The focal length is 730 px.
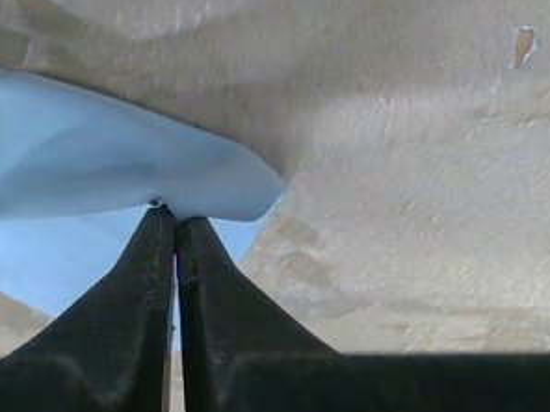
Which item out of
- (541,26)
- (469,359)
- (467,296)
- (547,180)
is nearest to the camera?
(469,359)

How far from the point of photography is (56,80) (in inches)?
6.23

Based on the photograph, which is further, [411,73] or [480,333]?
[480,333]

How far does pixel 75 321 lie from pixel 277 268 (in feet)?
0.36

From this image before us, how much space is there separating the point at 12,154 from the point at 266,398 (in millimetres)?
133

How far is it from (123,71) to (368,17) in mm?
57

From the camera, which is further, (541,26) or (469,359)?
(541,26)

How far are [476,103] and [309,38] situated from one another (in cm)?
3.9

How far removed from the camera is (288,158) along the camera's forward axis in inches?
6.91

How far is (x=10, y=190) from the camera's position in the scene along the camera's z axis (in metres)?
0.16

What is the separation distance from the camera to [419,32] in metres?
0.15

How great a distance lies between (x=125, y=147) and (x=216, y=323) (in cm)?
7.1

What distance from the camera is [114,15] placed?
158mm

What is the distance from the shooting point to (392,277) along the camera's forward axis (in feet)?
0.63

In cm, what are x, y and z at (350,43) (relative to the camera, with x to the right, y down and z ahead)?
(1.6, -3.5, 15.7)

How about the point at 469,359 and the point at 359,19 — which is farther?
the point at 359,19

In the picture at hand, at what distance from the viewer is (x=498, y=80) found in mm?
158

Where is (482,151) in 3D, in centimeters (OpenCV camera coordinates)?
(4.6, -1.3, 16.9)

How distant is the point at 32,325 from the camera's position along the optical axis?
0.22 m

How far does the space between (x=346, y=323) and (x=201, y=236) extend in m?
0.09

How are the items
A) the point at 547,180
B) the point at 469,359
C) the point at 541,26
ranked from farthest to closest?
1. the point at 547,180
2. the point at 541,26
3. the point at 469,359

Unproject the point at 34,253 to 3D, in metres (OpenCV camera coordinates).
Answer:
(-0.065, 0.013, 0.194)

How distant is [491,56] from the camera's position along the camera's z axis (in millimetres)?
155
